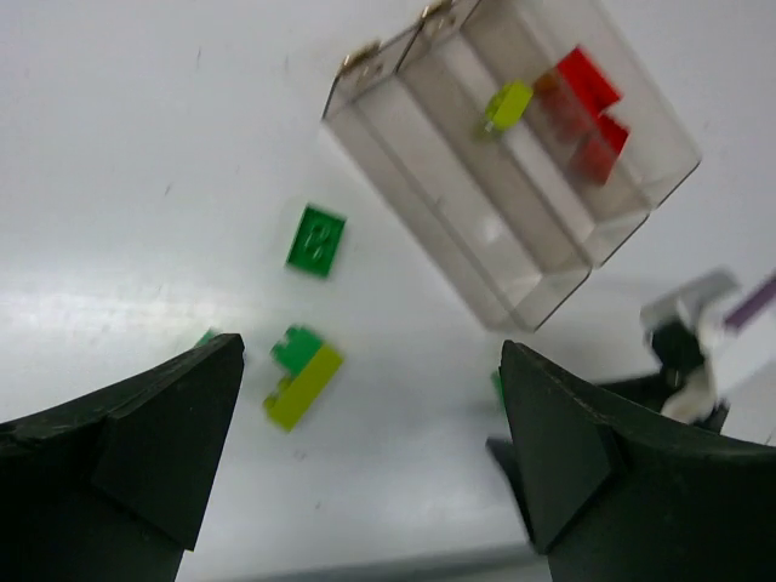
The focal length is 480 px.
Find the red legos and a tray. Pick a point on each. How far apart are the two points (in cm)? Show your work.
Red legos: at (585, 107), depth ≈ 41.3 cm
Tray: at (437, 182), depth ≈ 39.9 cm
Gap in the image plane ≈ 14.8 cm
Depth gap = 41.3 - 39.9 = 1.4 cm
Total distance = √(gap in the image plane² + depth gap²) = √(14.8² + 1.4²) = 14.9 cm
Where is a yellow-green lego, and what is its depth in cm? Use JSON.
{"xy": [507, 106], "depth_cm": 38.6}
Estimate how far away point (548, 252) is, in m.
0.40
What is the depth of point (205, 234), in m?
0.34
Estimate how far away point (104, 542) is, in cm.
8.0
